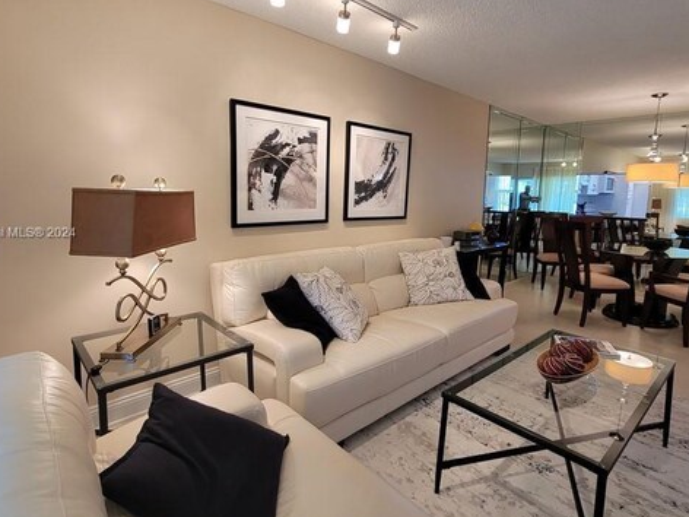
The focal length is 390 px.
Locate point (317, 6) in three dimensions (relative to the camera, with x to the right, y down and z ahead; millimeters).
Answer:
(-166, -1570, 2310)

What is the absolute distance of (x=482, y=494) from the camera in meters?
1.86

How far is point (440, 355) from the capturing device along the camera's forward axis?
8.43ft

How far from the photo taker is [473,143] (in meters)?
4.61

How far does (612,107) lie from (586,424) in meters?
4.52

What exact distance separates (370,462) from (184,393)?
124 cm

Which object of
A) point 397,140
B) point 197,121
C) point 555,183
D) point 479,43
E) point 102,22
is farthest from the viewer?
point 555,183

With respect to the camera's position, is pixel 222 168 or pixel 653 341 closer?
pixel 222 168

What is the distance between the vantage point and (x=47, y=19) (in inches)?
71.4

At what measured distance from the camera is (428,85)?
385 centimetres

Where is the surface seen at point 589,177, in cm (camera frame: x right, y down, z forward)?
(442, -148, 681)

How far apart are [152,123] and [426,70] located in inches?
97.9

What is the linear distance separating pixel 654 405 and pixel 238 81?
3407 mm

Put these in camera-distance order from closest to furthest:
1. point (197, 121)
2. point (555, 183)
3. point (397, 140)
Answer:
point (197, 121) < point (397, 140) < point (555, 183)

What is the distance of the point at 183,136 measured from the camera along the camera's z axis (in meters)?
2.31

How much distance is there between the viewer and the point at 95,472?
2.97 feet

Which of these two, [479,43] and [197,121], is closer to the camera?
[197,121]

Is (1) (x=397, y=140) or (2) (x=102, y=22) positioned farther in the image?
(1) (x=397, y=140)

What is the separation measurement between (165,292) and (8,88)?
1217 millimetres

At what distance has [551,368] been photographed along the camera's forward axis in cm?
192

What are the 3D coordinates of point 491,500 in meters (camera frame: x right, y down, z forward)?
(0.67, 1.09, 1.83)

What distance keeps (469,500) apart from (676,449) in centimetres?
129

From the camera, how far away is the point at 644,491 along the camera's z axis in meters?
1.87
